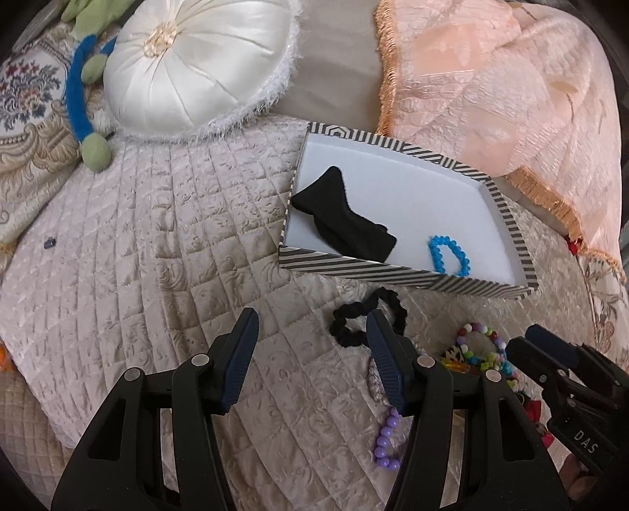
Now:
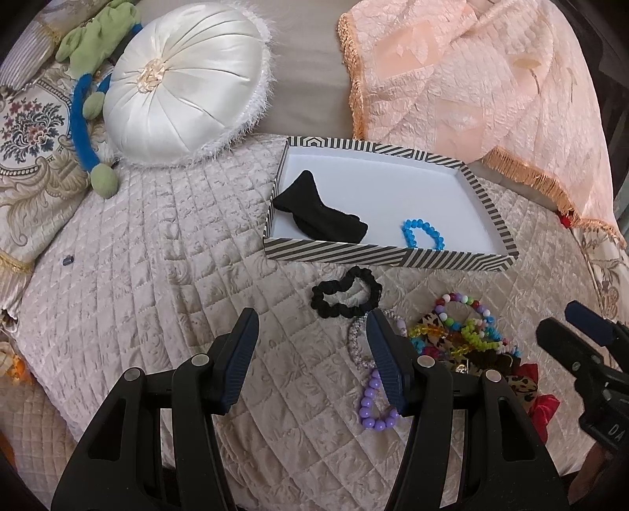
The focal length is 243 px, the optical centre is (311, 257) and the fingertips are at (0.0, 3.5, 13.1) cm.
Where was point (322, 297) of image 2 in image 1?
[344, 324]
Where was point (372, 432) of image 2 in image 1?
[384, 470]
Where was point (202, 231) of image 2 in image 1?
[202, 223]
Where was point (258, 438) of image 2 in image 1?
[263, 475]
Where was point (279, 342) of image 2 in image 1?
[291, 372]
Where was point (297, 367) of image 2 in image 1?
[310, 402]
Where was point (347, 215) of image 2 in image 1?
[375, 224]
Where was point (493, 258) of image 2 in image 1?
[516, 289]
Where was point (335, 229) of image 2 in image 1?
[360, 239]
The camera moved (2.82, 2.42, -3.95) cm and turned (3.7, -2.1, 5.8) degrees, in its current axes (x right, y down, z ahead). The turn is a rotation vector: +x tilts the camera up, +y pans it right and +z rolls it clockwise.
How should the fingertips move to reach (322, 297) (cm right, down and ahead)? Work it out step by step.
In image 1: (344, 324)
Lens distortion: small
Corrected for the turn = (344, 324) rotated by (-3.7, 2.1, -5.8) degrees = (361, 337)
Parallax in y = 337 - 297 = 40 px
Pixels from centre = 337 - 257 = 80 px
Depth = (focal length * move down - pixels from centre * move ahead) / parallax = (243 * 2.42 - 80 * (-3.95)) / 40 = (588.06 - (-316)) / 40 = 904.06 / 40 = 22.6 cm
Right of the camera = (x - centre x) * depth / focal length = (322 - 311) * 22.6 / 243 = 1.0 cm
Down from the camera = (y - centre y) * depth / focal length = (297 - 257) * 22.6 / 243 = 3.7 cm
From the fingertips = (right, down, depth) - fingertips = (1.0, 3.7, 22.6) - (0.0, 3.5, 13.1) = (1.0, 0.2, 9.5) cm
Is that point where the fingertips would close? no
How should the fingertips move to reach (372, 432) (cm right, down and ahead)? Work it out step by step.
In image 1: (384, 470)
Lens distortion: too large to triangulate
Depth by eye ~ 15.3 cm
Right of the camera ~ 4.9 cm
Down from the camera ~ 13.9 cm
From the fingertips = (right, down, depth) - fingertips = (4.9, 13.9, 15.3) - (0.0, 3.5, 13.1) = (4.9, 10.4, 2.2) cm
Is that point where the fingertips would close? no
